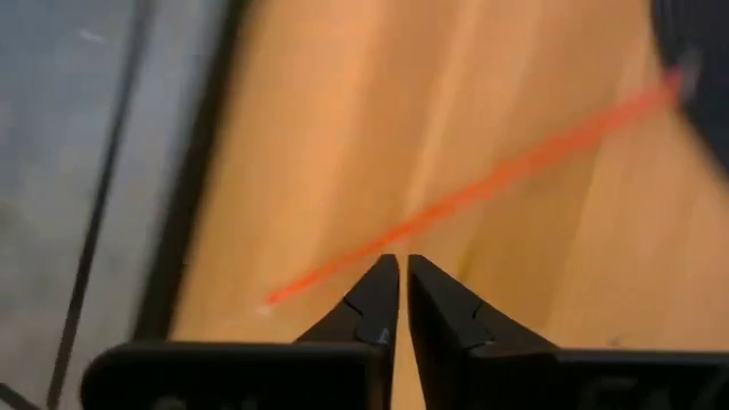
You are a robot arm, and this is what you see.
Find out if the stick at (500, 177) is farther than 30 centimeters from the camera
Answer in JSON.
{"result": false}
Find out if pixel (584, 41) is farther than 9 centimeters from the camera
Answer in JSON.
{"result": true}
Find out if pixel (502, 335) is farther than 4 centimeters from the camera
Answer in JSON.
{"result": true}
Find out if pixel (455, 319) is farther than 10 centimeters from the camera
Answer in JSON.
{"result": false}
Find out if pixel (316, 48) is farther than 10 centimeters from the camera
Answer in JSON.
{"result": true}
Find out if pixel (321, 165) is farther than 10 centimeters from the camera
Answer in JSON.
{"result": true}
